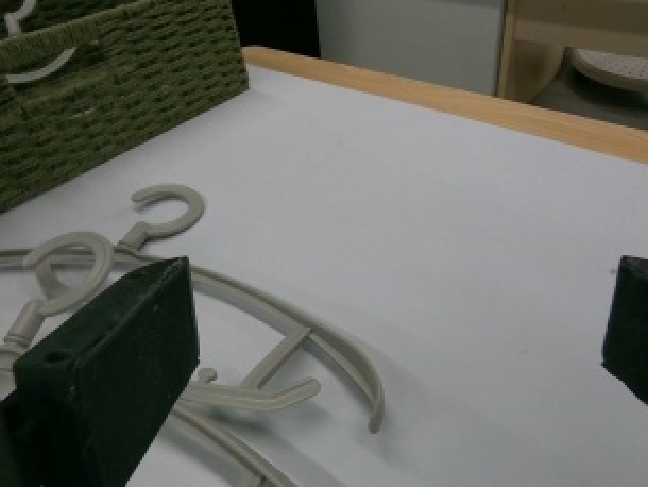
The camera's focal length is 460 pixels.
The scene depth at pixel x=117, y=234 is 37.2 centimeters.
The distance between the lens and pixel x=292, y=224 is 35.4 centimeters.
How much farther pixel x=608, y=26 is than pixel x=188, y=94 from the camera: 69.4 centimeters.
